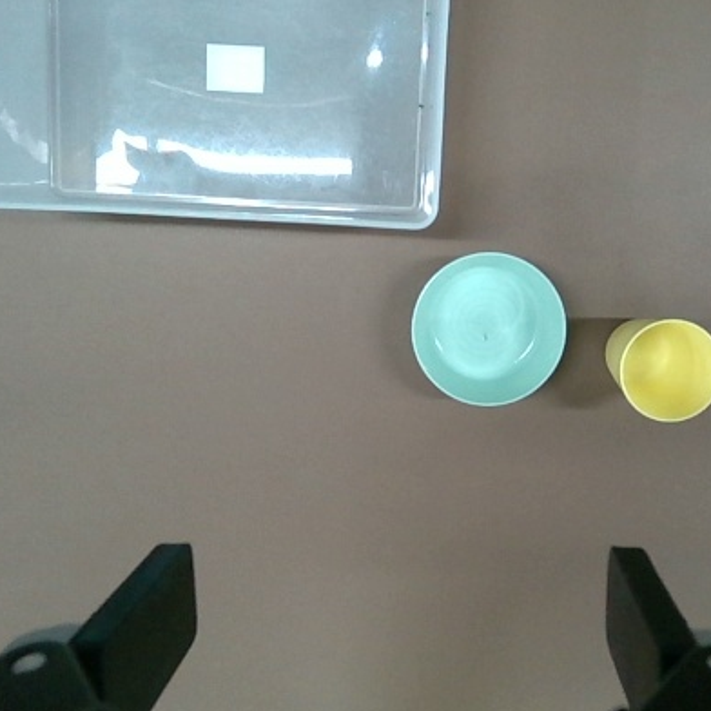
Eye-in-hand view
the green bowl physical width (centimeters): 12.3
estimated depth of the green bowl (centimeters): 58.7
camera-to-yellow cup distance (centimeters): 56.2
